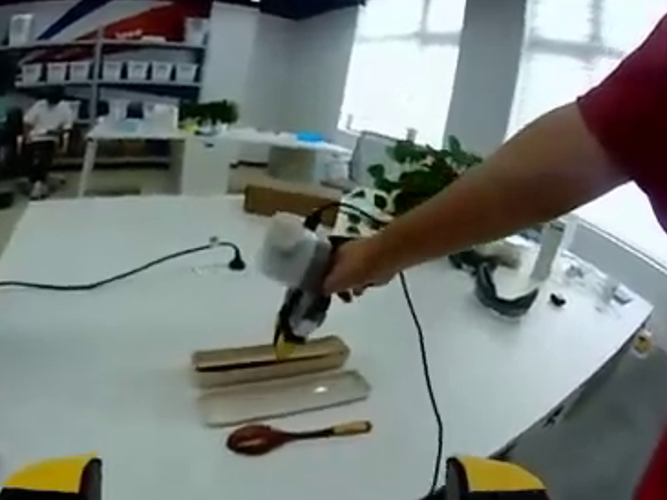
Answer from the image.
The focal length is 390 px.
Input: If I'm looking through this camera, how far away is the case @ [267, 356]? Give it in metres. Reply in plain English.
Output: Its depth is about 0.54 metres.
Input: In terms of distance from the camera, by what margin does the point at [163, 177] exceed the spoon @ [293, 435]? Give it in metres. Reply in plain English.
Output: Just about 3.86 metres.
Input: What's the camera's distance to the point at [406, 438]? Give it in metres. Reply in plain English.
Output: Depth: 0.45 metres.
